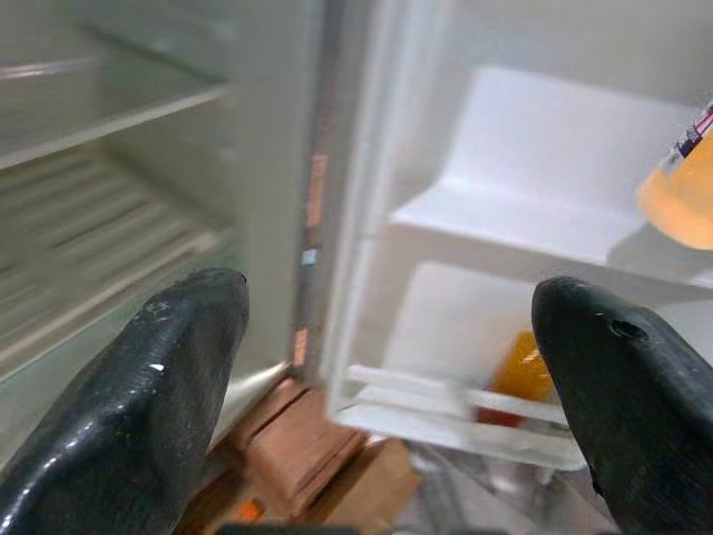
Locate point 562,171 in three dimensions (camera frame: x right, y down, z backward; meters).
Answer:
(0.176, -0.083, -0.385)

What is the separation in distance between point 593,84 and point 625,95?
1.03 inches

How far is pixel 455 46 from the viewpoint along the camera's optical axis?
32.2 centimetres

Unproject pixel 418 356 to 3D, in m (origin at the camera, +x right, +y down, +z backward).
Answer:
(0.080, 0.118, -0.600)

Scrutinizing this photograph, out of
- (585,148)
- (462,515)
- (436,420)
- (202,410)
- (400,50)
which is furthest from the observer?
(462,515)

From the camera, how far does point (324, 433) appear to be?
687 millimetres

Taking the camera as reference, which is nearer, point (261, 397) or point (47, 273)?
point (47, 273)

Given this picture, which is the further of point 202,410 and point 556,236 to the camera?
point 556,236

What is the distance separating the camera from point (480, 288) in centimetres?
49.8

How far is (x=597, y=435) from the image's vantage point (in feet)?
0.25

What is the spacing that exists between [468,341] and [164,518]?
1.697 ft

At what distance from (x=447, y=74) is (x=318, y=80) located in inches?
4.73

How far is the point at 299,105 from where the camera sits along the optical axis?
1.369 feet

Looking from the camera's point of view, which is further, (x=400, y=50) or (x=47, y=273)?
(x=47, y=273)

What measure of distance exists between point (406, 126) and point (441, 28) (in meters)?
0.07

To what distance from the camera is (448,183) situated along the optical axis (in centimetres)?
40.5

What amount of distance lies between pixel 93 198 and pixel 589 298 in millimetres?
556

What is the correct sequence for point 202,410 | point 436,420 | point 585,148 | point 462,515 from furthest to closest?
point 462,515 > point 436,420 > point 585,148 > point 202,410

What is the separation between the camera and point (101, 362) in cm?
6.3

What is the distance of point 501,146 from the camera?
38.3cm

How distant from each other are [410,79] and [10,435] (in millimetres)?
458

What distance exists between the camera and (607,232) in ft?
1.31

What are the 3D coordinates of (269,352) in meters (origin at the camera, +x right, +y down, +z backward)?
(-0.138, 0.131, -0.693)
